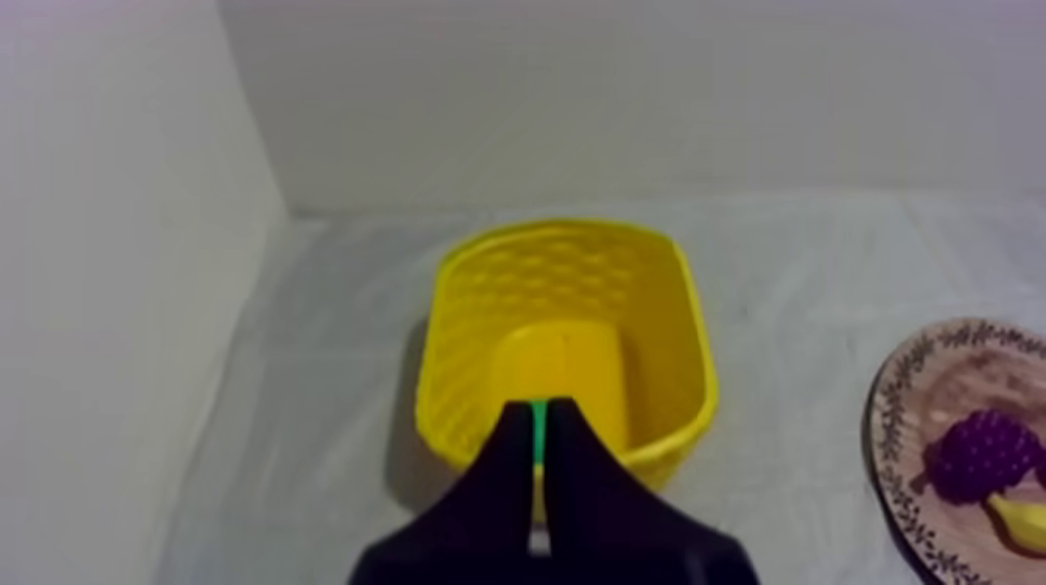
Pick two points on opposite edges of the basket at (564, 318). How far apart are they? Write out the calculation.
True size: about 19.9 cm
Opposite edges: (427, 335), (712, 362)
Apparent size = sqrt((712 - 427)^2 + (362 - 335)^2) = 286 px
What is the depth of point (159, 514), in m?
0.432
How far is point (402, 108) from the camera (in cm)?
63.8
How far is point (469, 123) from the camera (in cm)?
65.0
